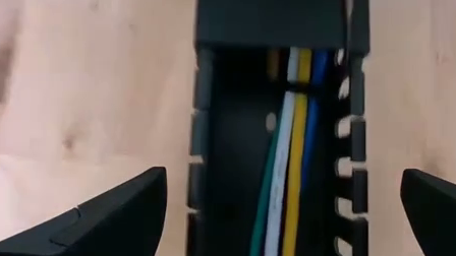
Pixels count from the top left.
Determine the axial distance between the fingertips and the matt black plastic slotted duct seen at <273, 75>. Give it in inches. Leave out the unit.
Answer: 1.4
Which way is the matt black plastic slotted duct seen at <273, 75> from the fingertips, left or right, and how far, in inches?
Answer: 0.2 to the left
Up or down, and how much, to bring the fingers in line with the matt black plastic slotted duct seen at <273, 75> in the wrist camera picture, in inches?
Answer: 1.2 up
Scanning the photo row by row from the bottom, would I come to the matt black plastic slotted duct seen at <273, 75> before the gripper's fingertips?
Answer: no
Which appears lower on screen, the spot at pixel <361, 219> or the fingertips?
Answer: the spot at pixel <361, 219>
